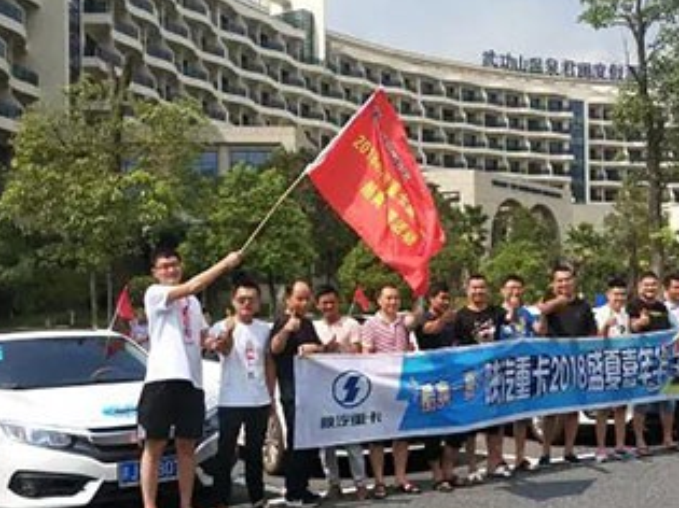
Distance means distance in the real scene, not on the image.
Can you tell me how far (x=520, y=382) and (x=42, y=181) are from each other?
2930 cm

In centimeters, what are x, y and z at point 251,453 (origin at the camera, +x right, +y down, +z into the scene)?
(-67, 153, 832)

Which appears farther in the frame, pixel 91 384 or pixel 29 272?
pixel 29 272

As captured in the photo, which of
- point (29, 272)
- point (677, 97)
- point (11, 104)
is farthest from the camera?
point (11, 104)

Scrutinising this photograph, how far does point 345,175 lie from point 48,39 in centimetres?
5521

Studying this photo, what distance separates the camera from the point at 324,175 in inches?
335

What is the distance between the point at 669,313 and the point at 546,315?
193cm

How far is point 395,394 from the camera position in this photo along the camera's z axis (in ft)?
29.8

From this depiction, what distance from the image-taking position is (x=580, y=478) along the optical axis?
29.5 feet

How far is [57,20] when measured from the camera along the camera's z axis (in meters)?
60.6

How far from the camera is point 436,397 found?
924cm

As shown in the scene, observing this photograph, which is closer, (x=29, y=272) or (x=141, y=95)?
(x=29, y=272)

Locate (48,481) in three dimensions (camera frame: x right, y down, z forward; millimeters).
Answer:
(-1992, 1569, 7609)

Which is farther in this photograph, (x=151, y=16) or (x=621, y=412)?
(x=151, y=16)

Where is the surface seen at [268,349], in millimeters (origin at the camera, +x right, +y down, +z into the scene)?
(-544, 744, 8380)

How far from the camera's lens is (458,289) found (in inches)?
2202

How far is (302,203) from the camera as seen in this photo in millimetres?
53012

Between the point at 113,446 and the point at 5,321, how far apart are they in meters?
43.3

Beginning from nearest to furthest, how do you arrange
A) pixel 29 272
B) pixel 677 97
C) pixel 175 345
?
1. pixel 175 345
2. pixel 677 97
3. pixel 29 272

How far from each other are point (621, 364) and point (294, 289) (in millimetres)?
3840

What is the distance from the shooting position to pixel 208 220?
1827 inches

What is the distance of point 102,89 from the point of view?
41293mm

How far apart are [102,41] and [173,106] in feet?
91.5
